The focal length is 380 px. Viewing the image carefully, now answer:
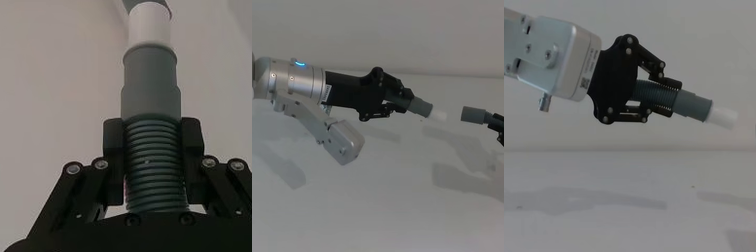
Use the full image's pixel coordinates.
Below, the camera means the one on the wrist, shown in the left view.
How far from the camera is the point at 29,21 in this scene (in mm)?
653

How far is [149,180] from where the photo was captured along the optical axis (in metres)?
0.147

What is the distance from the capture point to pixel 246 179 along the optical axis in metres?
0.138

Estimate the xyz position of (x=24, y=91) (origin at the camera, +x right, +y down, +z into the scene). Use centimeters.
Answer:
(-15.7, -5.5, 59.7)

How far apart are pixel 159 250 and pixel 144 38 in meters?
0.109

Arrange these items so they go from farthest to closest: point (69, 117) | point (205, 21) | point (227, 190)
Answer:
point (69, 117), point (205, 21), point (227, 190)

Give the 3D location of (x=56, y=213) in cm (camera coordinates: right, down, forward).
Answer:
(-2.2, 2.7, 12.4)

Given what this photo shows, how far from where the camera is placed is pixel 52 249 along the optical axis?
0.337ft

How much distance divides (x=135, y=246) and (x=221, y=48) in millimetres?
289

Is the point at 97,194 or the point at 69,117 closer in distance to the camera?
the point at 97,194

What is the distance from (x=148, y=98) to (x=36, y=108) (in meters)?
0.449

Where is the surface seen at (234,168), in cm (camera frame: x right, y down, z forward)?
(4.0, 1.6, 14.3)

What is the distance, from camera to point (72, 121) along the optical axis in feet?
1.922

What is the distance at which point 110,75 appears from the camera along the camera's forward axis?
2.078 ft

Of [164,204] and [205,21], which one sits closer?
[164,204]

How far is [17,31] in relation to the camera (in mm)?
641

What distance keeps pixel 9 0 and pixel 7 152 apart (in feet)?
0.948

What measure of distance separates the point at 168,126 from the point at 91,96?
0.465 meters

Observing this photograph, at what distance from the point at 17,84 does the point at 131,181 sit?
0.489 metres

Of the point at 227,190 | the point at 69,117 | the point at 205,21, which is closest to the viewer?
the point at 227,190

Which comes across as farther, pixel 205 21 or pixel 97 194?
pixel 205 21

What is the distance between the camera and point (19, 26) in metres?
0.645

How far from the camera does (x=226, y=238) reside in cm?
10.1
